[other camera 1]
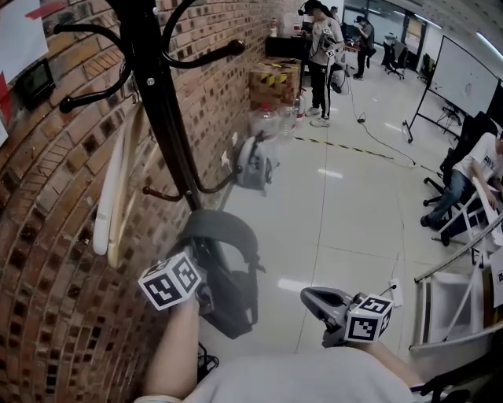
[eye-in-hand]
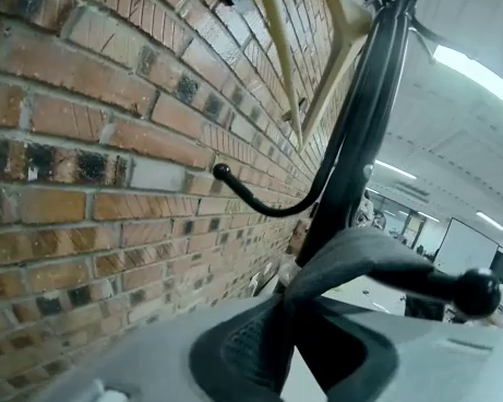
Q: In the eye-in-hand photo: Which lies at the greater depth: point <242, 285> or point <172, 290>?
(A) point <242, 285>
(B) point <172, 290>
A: A
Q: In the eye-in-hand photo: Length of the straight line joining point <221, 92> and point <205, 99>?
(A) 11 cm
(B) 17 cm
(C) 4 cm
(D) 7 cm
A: C
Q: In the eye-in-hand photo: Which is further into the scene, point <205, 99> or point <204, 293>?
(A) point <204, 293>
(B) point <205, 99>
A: A
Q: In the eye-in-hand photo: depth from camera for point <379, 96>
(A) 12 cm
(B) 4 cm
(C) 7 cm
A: A
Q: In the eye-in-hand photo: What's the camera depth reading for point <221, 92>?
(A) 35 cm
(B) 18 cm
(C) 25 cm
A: A
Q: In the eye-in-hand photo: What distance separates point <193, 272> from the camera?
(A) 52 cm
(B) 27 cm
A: A
